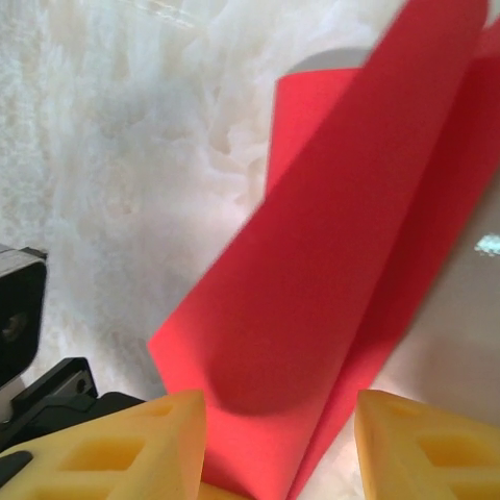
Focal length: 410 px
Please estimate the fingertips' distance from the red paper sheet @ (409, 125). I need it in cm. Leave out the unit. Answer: 6.7
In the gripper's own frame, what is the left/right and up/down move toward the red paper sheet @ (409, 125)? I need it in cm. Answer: 2.5 right and 6.0 up
